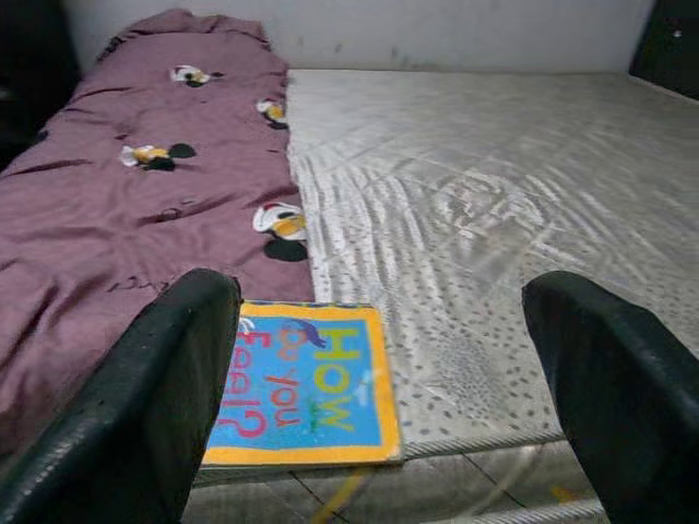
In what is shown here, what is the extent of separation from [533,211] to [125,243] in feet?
1.909

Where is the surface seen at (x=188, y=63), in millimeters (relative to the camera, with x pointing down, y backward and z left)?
(-484, -1118, 406)

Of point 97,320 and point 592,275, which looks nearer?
point 97,320

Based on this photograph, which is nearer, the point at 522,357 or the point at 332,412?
the point at 332,412

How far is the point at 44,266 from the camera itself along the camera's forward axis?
0.481 m

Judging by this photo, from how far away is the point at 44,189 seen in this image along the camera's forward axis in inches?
25.65

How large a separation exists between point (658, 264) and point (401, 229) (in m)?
0.344

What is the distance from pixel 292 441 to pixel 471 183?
0.563m

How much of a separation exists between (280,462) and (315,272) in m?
0.251

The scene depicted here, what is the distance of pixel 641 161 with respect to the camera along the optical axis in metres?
0.909

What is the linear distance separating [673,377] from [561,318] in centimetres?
2.6

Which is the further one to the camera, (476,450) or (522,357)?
(522,357)

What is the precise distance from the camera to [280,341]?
1.359 ft

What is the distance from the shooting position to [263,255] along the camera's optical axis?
53.4cm

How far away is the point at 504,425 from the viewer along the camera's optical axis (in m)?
0.383

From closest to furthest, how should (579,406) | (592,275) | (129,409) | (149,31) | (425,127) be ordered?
1. (129,409)
2. (579,406)
3. (592,275)
4. (425,127)
5. (149,31)

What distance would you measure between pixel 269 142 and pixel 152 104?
1.008ft

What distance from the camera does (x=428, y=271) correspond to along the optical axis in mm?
558

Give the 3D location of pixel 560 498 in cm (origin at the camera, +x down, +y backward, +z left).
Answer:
(20.3, -37.9, -17.7)

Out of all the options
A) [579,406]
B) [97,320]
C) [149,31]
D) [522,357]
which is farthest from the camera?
[149,31]

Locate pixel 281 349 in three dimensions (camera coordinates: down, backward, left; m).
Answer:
(0.084, -0.407, 0.063)

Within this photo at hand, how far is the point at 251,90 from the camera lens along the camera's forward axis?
104.9cm

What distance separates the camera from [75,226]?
1.808 ft
